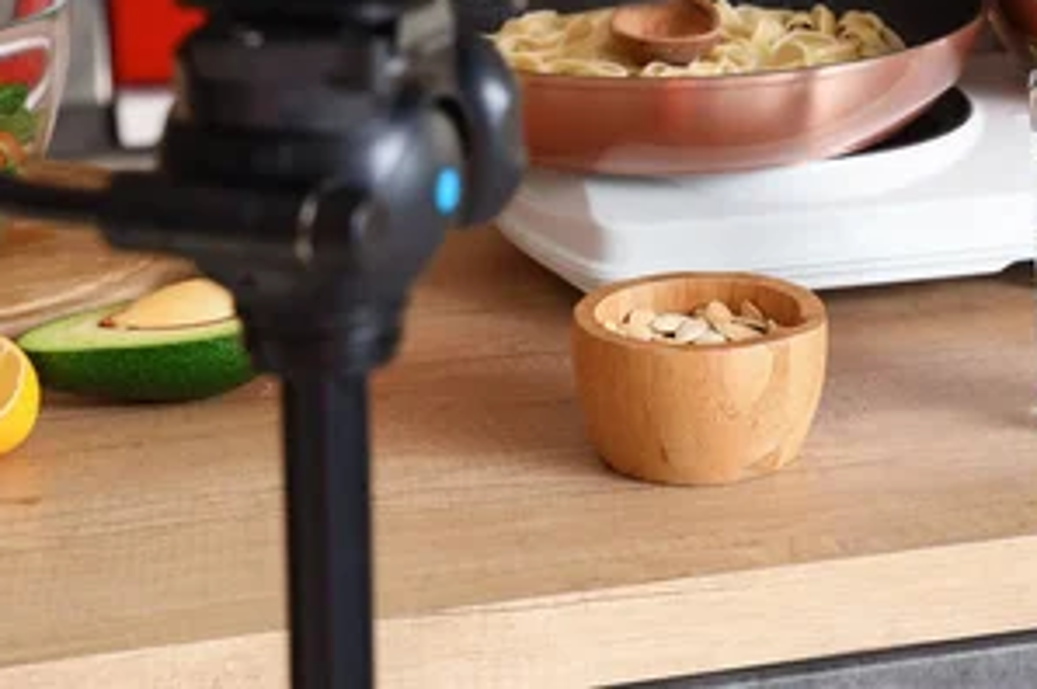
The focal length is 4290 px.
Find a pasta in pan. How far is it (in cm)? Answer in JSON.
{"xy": [722, 60], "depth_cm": 183.7}
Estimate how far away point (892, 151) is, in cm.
182.8
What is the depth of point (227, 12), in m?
1.219
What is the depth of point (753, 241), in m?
1.778
